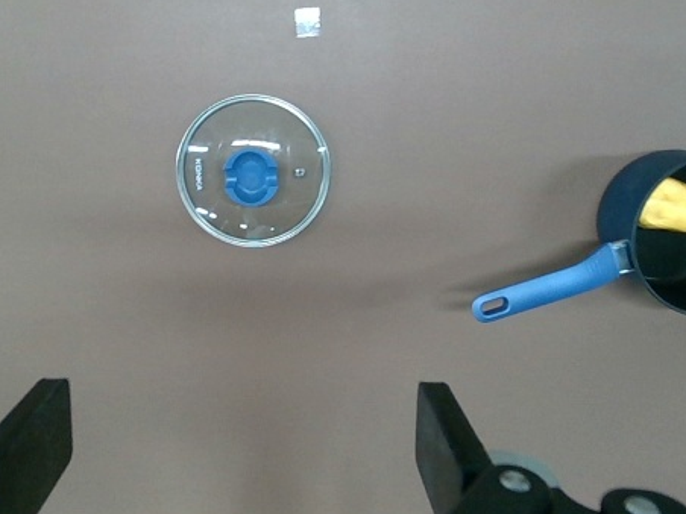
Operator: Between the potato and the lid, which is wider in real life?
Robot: the lid
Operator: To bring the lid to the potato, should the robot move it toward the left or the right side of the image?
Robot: right
